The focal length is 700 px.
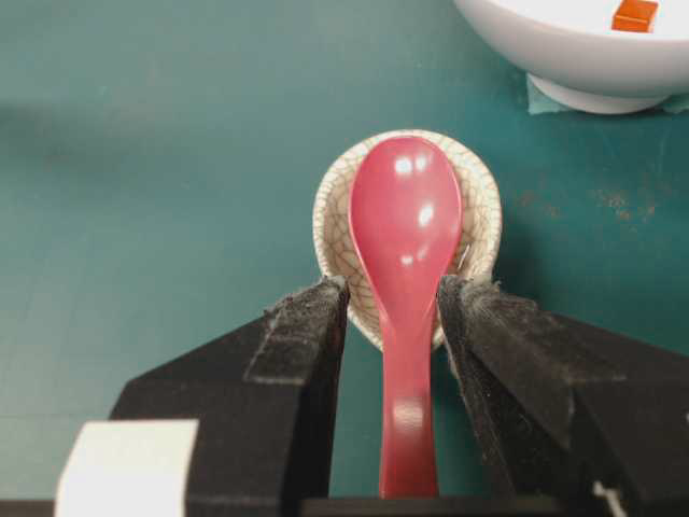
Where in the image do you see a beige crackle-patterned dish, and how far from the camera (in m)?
(333, 231), 0.238 m

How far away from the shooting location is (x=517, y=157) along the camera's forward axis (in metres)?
0.276

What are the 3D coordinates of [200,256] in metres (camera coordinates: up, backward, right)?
(0.005, -0.262, -0.052)

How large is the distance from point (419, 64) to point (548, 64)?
0.089 meters

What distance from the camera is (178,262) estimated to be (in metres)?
0.261

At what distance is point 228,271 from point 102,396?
0.061 meters

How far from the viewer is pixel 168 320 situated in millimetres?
246

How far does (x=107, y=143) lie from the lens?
0.302 meters

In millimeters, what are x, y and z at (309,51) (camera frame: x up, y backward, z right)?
(102, -326, -14)

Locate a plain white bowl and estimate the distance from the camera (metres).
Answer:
[559,49], 0.224 metres

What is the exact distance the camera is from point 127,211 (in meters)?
0.278

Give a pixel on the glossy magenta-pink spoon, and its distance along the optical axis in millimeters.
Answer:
(403,260), 222 millimeters

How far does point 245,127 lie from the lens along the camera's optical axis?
300 mm

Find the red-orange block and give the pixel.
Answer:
(635, 14)

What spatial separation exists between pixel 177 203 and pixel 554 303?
14.9cm

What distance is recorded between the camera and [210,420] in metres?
0.080

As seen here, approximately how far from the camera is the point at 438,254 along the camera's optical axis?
0.221m

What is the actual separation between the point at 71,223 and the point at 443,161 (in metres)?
0.148

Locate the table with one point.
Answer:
(162, 162)

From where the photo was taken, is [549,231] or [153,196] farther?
[153,196]

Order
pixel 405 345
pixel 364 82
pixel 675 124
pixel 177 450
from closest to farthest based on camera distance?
pixel 177 450 < pixel 405 345 < pixel 675 124 < pixel 364 82

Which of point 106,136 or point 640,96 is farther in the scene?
point 106,136
